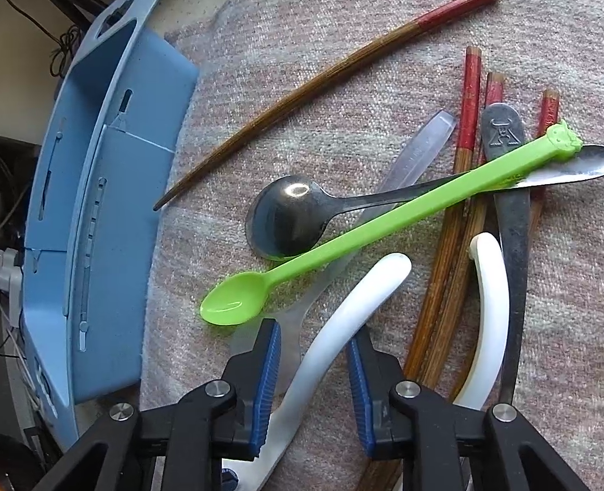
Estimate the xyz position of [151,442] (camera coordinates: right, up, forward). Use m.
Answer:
(-0.038, -0.049, 0.063)

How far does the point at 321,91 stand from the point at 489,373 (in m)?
0.130

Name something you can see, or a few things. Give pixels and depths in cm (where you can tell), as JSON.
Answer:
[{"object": "metal spoon", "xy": [290, 217], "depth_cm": 12.5}, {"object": "basket", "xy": [103, 196], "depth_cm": 15.0}, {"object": "green plastic spoon", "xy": [363, 237], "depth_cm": 10.7}, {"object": "lone chopstick", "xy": [337, 76], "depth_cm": 12.6}, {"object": "clear plastic spoon", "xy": [420, 149]}]

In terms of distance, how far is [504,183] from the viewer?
0.089 meters

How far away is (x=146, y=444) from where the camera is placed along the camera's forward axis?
63 millimetres

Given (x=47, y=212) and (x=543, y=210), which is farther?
(x=47, y=212)

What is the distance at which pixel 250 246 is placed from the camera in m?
0.145

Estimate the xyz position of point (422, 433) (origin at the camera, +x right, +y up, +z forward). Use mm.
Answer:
(27, -43, 60)

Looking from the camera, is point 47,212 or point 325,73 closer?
point 325,73

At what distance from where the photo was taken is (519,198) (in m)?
0.088

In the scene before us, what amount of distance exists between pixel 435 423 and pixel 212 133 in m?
0.165

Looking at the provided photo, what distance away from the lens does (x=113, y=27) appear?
0.163 m

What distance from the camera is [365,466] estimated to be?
113mm

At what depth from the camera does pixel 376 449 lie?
6.3 centimetres

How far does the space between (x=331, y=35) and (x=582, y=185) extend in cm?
13.0

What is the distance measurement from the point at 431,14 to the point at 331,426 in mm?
183

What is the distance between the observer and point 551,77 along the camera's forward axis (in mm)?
85

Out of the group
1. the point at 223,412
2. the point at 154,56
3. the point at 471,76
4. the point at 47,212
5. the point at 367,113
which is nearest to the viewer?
the point at 223,412
